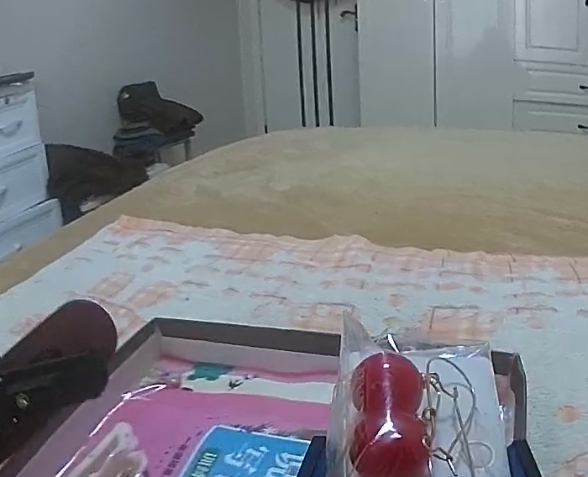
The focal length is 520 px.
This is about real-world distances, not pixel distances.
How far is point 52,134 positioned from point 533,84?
2.257 metres

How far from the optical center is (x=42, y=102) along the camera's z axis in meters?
1.997

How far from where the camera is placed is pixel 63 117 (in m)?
2.127

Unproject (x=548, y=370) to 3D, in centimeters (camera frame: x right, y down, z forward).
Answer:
(18.8, 9.7, 34.2)

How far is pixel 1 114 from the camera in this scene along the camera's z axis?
4.792 feet

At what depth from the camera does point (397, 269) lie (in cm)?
54.1

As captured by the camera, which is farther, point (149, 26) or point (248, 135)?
point (248, 135)

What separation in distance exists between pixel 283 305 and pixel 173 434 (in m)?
0.196

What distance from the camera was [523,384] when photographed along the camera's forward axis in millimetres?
286

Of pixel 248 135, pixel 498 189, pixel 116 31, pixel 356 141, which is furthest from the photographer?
pixel 248 135

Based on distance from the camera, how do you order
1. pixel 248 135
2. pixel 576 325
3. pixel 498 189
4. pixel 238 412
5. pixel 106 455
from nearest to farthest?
pixel 106 455 → pixel 238 412 → pixel 576 325 → pixel 498 189 → pixel 248 135

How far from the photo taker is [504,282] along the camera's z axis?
0.494 metres

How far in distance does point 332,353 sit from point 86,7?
93.20 inches

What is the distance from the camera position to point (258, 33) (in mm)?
3365

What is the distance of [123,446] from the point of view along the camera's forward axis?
0.984ft

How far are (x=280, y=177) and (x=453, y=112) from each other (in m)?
1.747

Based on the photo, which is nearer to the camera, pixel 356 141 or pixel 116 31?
pixel 356 141

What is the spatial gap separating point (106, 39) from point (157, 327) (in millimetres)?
2297

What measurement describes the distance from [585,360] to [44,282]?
0.651 metres

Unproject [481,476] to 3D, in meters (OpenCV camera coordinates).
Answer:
(0.037, 0.048, 0.090)

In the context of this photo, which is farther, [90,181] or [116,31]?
[116,31]

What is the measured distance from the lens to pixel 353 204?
2.740 feet

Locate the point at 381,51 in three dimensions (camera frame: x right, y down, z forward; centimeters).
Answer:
(41.2, -99.2, 257.2)
